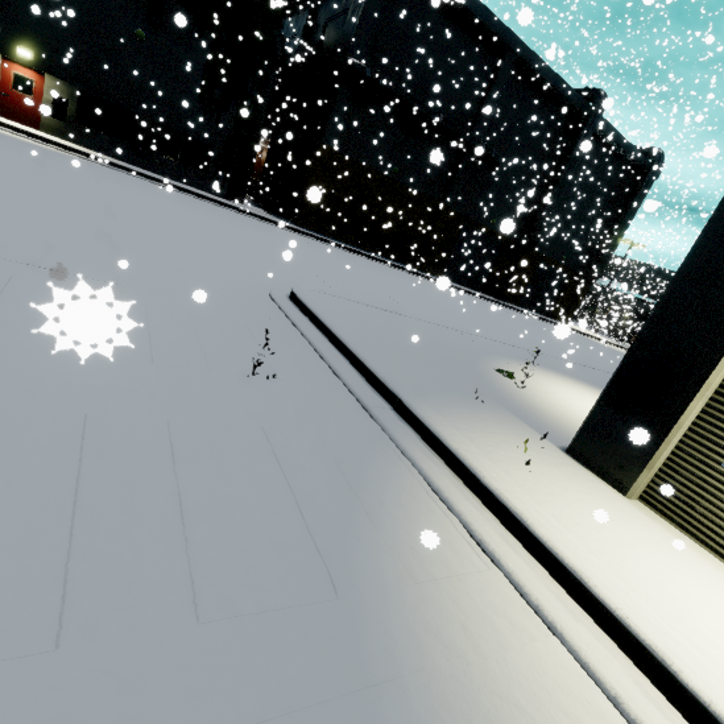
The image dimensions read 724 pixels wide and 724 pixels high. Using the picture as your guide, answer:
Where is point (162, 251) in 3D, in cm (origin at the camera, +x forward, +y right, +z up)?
(896, -414, 229)

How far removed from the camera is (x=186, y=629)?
6.71 ft

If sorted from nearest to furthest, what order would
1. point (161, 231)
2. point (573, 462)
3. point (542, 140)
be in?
1. point (573, 462)
2. point (161, 231)
3. point (542, 140)

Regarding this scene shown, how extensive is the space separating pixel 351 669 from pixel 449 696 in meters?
0.56

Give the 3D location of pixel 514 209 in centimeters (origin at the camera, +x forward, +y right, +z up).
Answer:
(3457, 1249, 1240)

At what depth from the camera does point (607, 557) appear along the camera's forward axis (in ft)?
11.8

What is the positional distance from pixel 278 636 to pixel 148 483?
134cm

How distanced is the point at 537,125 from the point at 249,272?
102ft

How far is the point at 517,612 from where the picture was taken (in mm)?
2957

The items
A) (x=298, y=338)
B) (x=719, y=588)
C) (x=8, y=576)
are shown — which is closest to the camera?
(x=8, y=576)

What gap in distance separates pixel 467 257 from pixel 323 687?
3567 cm

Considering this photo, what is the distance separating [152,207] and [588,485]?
1435 cm

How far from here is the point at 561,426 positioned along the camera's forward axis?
6.93 m

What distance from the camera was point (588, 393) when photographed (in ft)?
35.5

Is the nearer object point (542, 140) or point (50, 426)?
point (50, 426)

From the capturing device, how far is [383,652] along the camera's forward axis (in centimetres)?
231

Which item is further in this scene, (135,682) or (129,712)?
(135,682)

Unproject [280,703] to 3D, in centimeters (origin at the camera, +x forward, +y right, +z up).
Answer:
(187, -37, -155)

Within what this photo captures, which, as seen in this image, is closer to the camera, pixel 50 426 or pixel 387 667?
pixel 387 667

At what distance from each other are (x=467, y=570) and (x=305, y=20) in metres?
38.7

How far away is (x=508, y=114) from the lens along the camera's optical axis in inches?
1203

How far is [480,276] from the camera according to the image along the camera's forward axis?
120 ft

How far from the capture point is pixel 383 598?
105 inches
